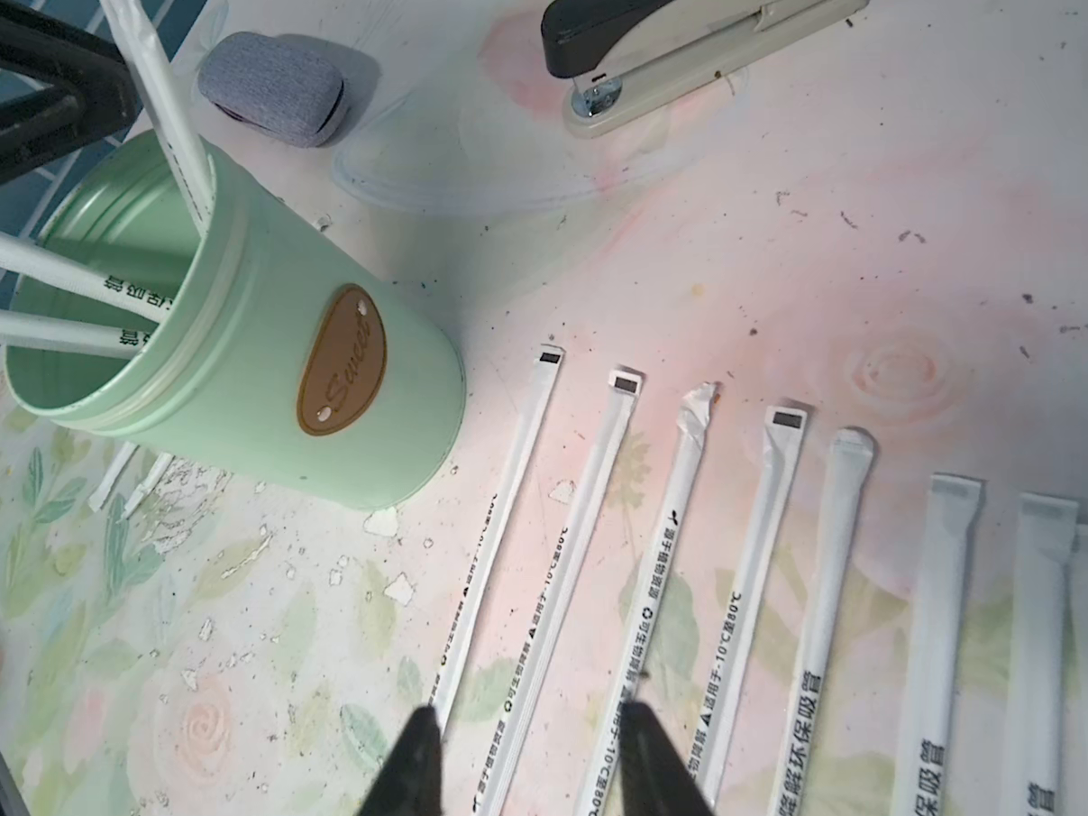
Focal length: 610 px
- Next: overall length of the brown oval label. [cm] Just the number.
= 5.6
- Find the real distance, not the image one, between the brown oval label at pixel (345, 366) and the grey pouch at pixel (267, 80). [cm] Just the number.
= 30.6
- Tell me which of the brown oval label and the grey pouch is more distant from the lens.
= grey pouch
